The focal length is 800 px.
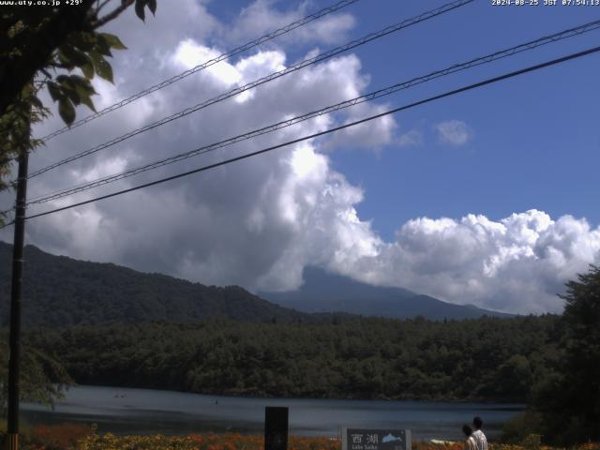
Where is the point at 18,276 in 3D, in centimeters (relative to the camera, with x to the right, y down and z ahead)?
(-577, 105, 1633)

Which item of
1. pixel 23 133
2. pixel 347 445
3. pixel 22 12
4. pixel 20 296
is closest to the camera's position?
pixel 22 12

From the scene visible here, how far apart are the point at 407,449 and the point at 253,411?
1835 inches

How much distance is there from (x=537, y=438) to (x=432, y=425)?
25.8m

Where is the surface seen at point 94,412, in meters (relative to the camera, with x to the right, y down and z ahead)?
(-12.57, 11.43, 48.72)

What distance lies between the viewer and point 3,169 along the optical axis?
842 centimetres

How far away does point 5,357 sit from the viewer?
65.5 ft

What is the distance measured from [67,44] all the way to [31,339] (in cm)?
6100

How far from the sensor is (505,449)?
18.6 meters

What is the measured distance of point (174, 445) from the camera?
18.0m

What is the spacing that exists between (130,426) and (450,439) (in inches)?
566

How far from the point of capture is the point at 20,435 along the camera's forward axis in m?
19.8

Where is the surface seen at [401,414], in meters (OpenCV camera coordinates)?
(7.32, 13.66, 57.38)

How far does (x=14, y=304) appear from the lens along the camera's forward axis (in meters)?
16.5

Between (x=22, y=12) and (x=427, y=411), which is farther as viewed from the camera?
(x=427, y=411)

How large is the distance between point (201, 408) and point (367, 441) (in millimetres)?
49060

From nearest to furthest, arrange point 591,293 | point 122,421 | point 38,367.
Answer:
point 38,367 < point 591,293 < point 122,421

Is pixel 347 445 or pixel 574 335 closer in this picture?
pixel 347 445

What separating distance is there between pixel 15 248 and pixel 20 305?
46.4 inches

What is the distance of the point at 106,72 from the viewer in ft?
11.9

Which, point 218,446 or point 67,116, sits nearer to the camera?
point 67,116

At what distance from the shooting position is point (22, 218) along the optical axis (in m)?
16.3

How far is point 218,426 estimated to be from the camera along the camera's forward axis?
3866 cm
